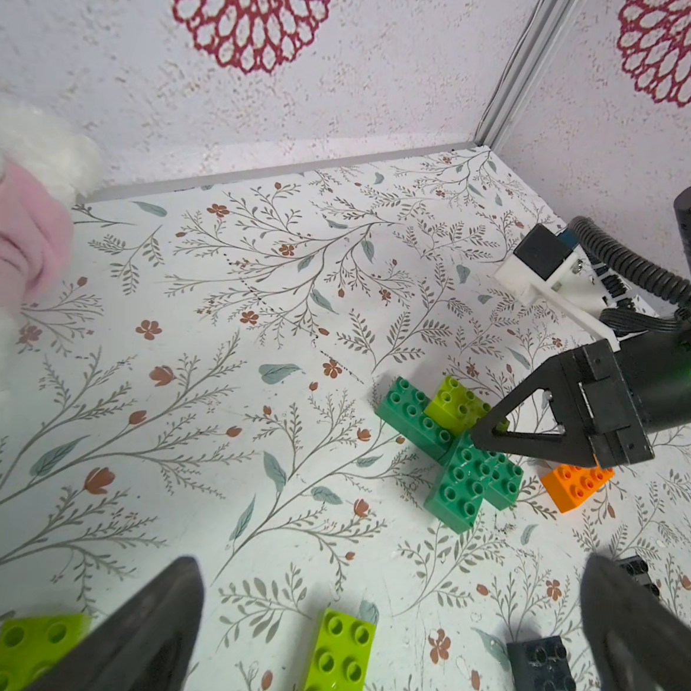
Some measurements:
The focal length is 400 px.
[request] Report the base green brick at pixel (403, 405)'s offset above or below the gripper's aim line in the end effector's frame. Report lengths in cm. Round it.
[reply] down by 9 cm
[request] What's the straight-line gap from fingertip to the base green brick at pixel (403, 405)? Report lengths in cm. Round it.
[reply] 23 cm
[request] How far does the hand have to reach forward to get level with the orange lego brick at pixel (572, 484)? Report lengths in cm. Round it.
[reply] 19 cm
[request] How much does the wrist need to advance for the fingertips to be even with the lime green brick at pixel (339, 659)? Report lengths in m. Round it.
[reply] 0.06 m
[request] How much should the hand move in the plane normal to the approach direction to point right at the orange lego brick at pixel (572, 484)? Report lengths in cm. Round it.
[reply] right by 15 cm / down by 16 cm
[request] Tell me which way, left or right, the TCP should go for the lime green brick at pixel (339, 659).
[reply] left
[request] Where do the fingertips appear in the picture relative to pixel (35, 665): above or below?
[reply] above
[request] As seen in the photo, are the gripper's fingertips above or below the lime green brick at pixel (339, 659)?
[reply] above
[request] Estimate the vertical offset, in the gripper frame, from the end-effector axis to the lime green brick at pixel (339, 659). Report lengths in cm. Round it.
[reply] down by 15 cm
